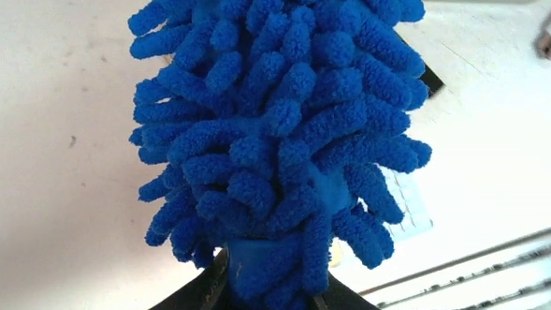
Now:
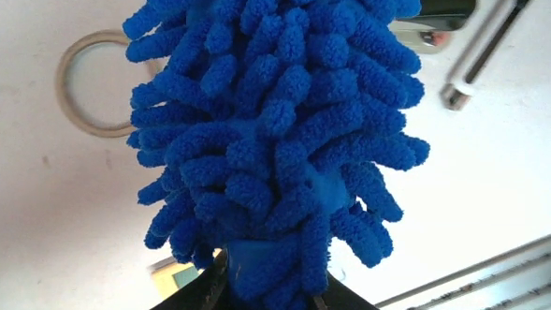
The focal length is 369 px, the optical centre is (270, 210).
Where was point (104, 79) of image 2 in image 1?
hidden
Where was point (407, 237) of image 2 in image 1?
[496, 190]
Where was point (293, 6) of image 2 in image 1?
moved
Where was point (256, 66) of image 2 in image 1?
moved
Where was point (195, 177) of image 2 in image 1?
moved
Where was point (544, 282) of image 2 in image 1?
out of view
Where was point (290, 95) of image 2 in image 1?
moved
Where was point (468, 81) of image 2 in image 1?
out of view
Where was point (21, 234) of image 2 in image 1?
[119, 176]
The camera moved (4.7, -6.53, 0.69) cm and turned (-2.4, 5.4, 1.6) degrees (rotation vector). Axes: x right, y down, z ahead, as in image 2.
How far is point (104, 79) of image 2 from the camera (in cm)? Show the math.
Same point in image 1: hidden, so can't triangulate
Depth ≈ 32.9 cm
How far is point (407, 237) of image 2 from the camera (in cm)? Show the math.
Same point in image 1: (496, 190)
Lens distortion: small
Without the rotation = (496, 190) rotated by (2.4, -5.4, -1.6) degrees = (451, 170)
Parallax in y = 170 - 237 = -67 px
Pixels from centre = 170 - 210 = -40 px
Depth = (focal length * move down - pixels from centre * move ahead) / parallax = (369 * (-6.53) - (-40) * 0.69) / (-67) = (-2409.57 - (-27.6)) / (-67) = -2381.97 / (-67) = 35.6 cm
